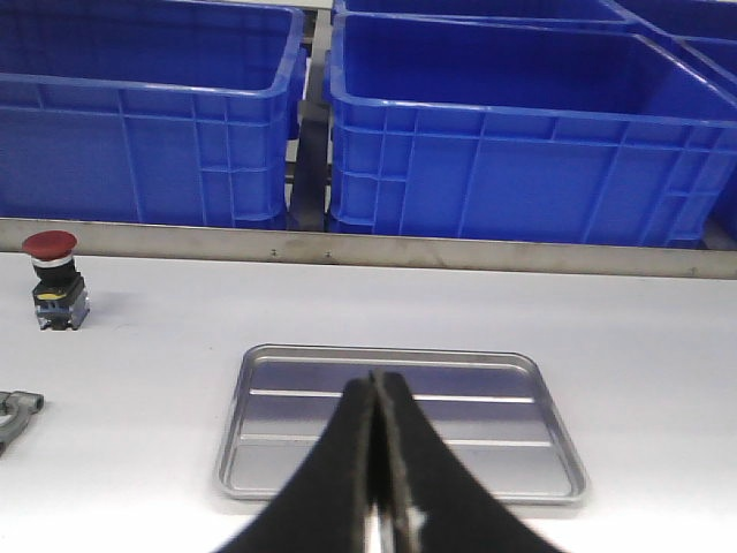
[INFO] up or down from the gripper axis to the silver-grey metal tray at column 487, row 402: down
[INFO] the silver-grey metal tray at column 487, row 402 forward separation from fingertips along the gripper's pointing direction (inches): 10.7
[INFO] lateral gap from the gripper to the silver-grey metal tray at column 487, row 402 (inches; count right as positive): +3.5
